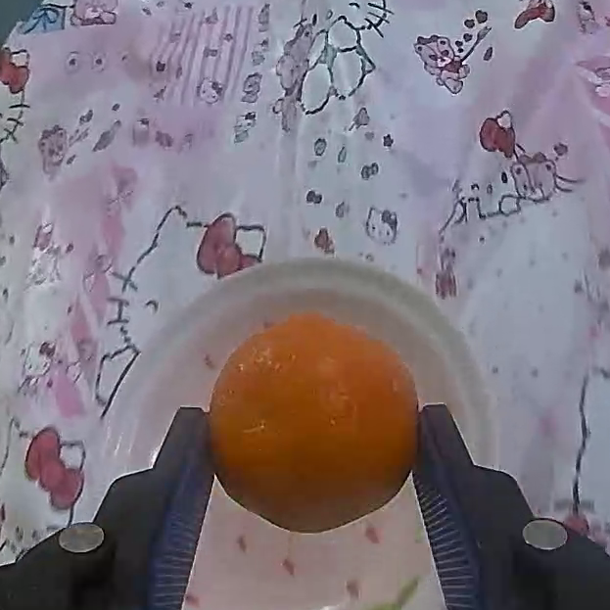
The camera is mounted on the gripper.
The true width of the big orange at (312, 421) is 0.040 m.
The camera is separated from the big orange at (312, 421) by 0.102 m.
